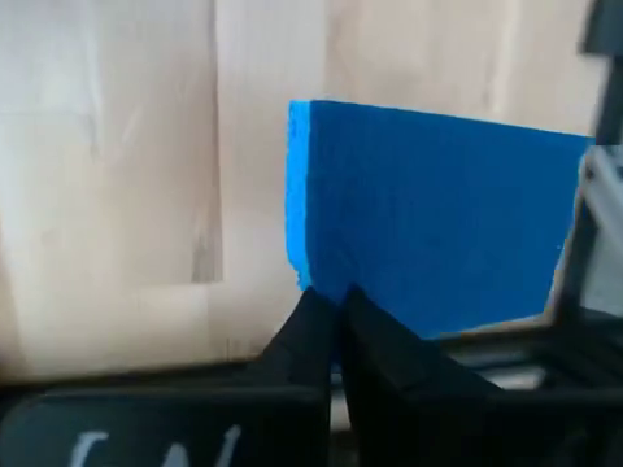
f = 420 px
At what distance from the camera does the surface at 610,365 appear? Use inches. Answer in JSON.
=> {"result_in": 8.8}
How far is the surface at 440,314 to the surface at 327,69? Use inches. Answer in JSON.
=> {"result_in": 4.6}
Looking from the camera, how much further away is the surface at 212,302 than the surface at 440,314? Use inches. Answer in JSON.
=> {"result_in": 2.9}
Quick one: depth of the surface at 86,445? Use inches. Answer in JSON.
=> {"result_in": 1.4}
